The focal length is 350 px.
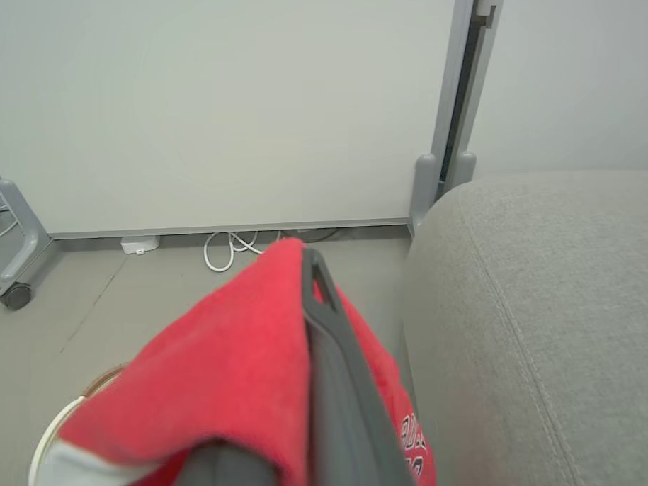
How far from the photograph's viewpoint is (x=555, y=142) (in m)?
0.716

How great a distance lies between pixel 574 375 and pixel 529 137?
60.8 centimetres

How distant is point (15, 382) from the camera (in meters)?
0.606

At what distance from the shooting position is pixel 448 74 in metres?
0.629

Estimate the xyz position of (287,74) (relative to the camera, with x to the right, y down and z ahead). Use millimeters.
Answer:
(-66, -306, 618)

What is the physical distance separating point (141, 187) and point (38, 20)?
0.348 meters

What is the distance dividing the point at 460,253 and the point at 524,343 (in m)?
0.122

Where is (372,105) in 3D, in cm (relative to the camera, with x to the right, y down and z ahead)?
(9.2, -26.2, 66.0)

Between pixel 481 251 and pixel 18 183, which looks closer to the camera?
pixel 481 251

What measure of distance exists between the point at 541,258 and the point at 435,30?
1.490 feet

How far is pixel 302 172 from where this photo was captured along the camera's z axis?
0.747 meters

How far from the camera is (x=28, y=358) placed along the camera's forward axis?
64.5cm

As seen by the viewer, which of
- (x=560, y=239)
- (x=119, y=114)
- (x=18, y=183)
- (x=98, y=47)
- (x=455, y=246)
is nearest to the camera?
(x=560, y=239)

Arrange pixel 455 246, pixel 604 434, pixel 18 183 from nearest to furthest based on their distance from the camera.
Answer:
pixel 604 434 → pixel 455 246 → pixel 18 183

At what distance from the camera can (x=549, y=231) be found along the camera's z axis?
346 millimetres

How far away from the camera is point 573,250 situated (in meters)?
0.319

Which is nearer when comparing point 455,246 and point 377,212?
point 455,246

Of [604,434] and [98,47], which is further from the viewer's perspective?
[98,47]

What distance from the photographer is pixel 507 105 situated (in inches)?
26.31

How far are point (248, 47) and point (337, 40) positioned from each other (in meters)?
0.154

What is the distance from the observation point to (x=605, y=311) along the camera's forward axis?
0.267 metres

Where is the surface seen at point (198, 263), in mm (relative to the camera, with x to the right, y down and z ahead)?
(-316, 52, 848)

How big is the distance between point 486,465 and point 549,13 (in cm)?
66.8
